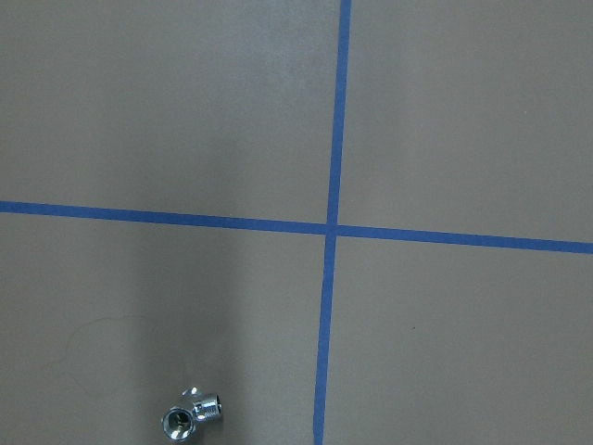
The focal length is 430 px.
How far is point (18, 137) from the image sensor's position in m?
0.389

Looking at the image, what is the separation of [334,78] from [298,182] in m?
0.104

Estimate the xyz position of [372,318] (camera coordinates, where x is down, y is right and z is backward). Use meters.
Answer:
(0.090, 0.070, -0.394)

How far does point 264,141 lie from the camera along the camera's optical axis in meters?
0.397

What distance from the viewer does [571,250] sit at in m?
0.402

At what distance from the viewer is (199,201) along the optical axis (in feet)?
1.288

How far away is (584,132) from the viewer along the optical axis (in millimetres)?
407

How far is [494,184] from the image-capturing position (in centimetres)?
40.2

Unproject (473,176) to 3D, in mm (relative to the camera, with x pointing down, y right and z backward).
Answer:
(-42, 167, -402)

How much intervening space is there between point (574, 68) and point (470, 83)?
0.343 ft

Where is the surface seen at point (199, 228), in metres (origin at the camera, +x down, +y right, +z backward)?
(0.007, -0.089, -0.392)

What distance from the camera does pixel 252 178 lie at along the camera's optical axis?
1.296 ft

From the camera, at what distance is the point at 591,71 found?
0.409 meters

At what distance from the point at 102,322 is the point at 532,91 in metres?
0.455

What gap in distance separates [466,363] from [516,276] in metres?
0.094

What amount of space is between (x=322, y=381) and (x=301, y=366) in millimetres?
24

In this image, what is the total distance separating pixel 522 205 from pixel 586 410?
0.661ft

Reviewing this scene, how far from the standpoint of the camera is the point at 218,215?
0.393 m
